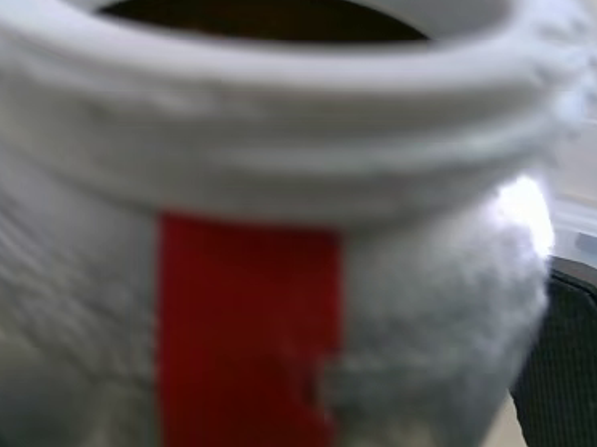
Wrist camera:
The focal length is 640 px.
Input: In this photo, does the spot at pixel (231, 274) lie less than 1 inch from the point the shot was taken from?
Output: no
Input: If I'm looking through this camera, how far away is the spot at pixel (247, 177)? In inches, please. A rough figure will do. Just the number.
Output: 2
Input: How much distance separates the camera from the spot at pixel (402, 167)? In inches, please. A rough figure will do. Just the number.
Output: 2
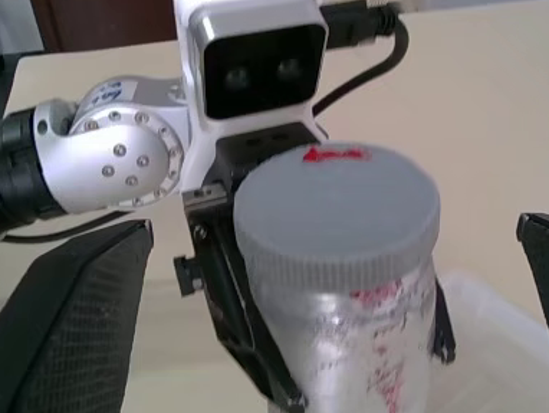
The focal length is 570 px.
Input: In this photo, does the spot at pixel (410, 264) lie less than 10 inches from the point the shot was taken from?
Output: yes
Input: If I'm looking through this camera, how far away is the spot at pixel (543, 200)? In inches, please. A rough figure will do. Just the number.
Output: 17
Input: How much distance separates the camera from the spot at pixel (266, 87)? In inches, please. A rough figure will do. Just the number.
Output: 8
